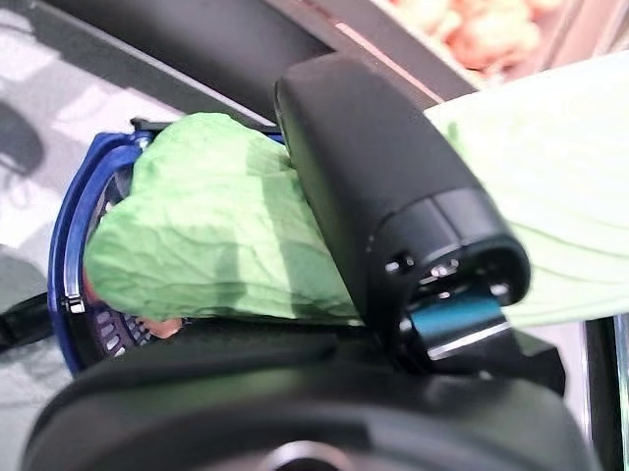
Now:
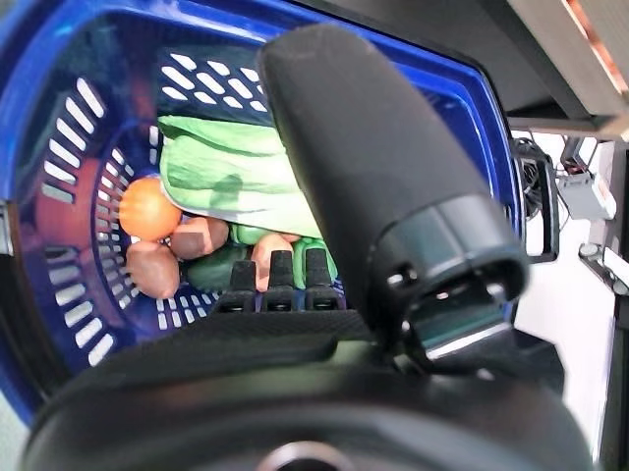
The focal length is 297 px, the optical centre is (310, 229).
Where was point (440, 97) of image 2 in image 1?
hidden
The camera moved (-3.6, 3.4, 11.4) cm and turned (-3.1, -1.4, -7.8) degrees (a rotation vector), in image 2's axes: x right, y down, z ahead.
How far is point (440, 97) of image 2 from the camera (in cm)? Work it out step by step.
Match in image 1: hidden, so can't triangulate
Estimated depth: about 34.2 cm
